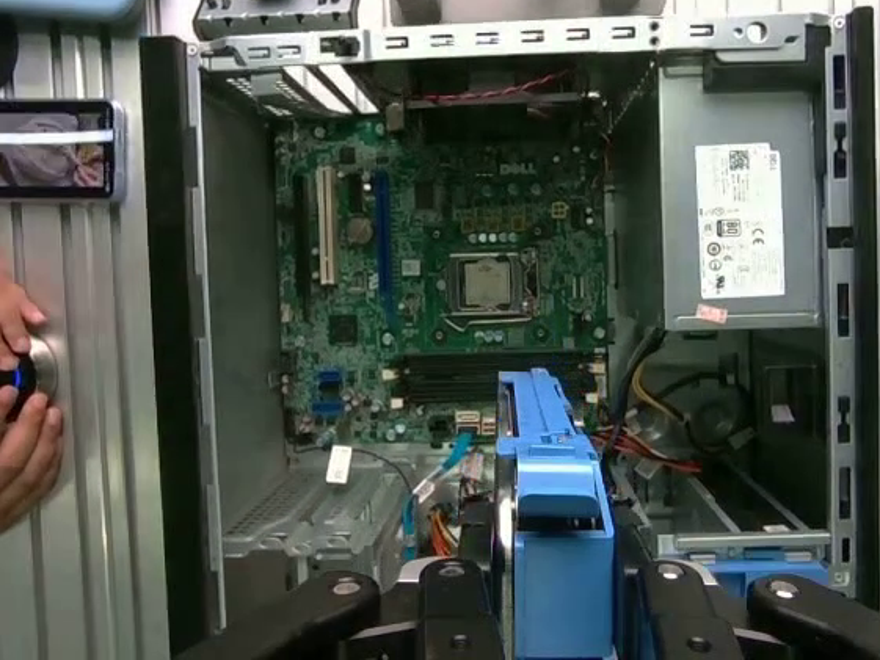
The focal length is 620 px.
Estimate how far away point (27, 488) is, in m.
0.465
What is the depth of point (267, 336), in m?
0.445
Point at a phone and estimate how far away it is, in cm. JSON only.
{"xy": [60, 146], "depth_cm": 47.1}
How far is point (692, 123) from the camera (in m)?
0.314
